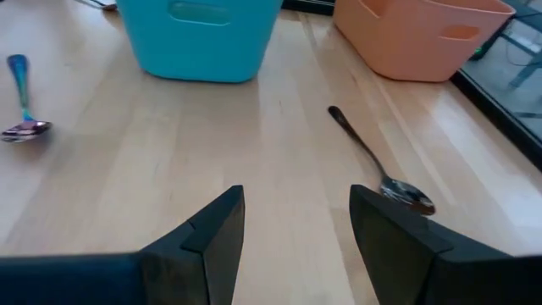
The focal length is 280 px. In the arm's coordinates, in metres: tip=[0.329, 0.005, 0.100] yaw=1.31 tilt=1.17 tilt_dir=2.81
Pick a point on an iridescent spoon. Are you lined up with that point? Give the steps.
Iridescent spoon: pixel (30, 128)
Going straight down, the gripper lands at: (261, 294)
Error right in the image ≈ -0.209 m
Error up in the image ≈ 0.119 m
Image right, in the arm's axes = (cos(yaw), sin(yaw)) = (cos(1.31), sin(1.31)) = (0.258, 0.966)
Image up, in the arm's axes = (-sin(yaw), cos(yaw)) = (-0.966, 0.258)
Move = error right × image right + error up × image up = -0.209 × (0.258, 0.966) + 0.119 × (-0.966, 0.258) = (-0.169, -0.171) m
Target = tip + move = (0.329, 0.005) + (-0.169, -0.171) = (0.160, -0.166) m
Distance to move = √((-0.169)² + (-0.171)²) = 0.240 m
Lined up (within 0.02 m)? 0.240 ≥ 0.02, so no
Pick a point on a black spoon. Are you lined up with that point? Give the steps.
Black spoon: pixel (395, 189)
Going straight down, the gripper lands at: (261, 294)
Error right in the image ≈ 0.122 m
Error up in the image ≈ 0.096 m
Image right, in the arm's axes = (cos(yaw), sin(yaw)) = (cos(1.31), sin(1.31)) = (0.258, 0.966)
Image up, in the arm's axes = (-sin(yaw), cos(yaw)) = (-0.966, 0.258)
Move = error right × image right + error up × image up = 0.122 × (0.258, 0.966) + 0.096 × (-0.966, 0.258) = (-0.061, 0.143) m
Target = tip + move = (0.329, 0.005) + (-0.061, 0.143) = (0.268, 0.148) m
Distance to move = √((-0.061)² + 0.143²) = 0.155 m
Lined up (within 0.02 m)? 0.155 ≥ 0.02, so no
